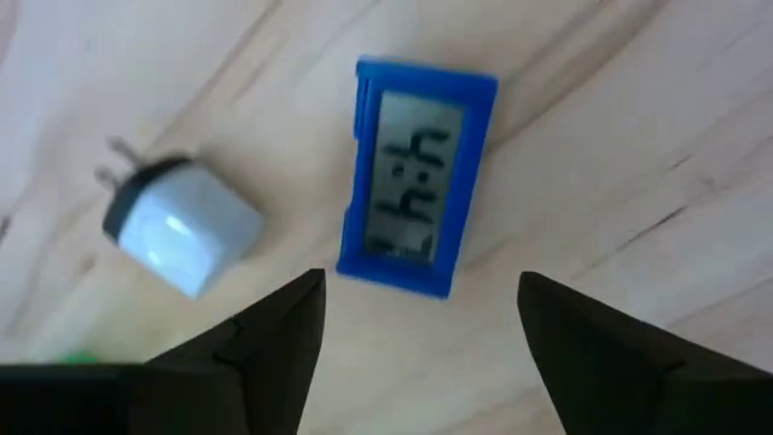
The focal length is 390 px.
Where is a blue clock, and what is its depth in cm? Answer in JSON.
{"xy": [425, 104], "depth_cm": 10.3}
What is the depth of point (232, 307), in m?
0.15
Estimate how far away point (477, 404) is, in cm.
14.5
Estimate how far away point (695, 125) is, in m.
0.10
